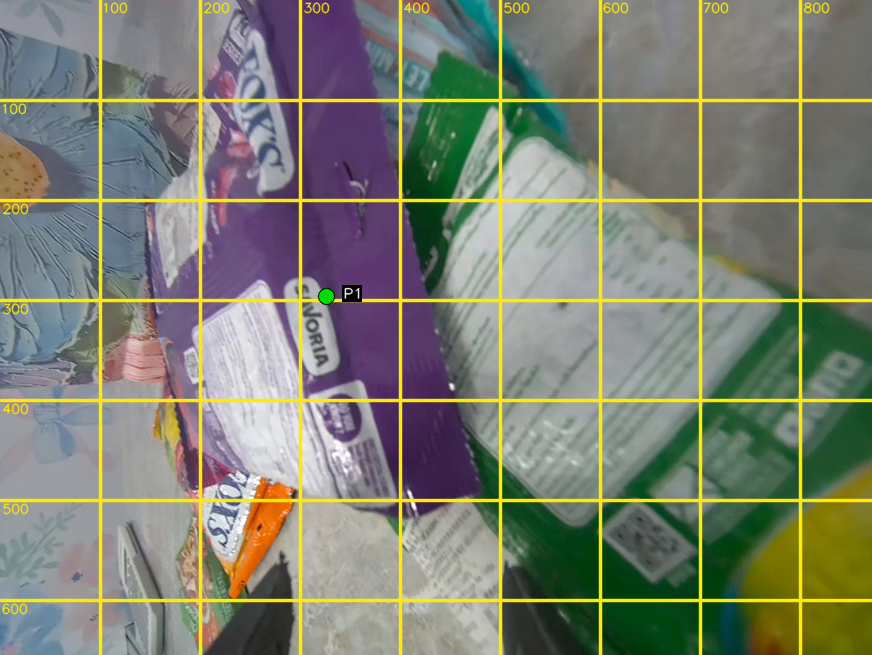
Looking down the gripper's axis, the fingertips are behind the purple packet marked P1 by 33mm.
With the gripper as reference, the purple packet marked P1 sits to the left.
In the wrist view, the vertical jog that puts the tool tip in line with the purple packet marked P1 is 56mm up.
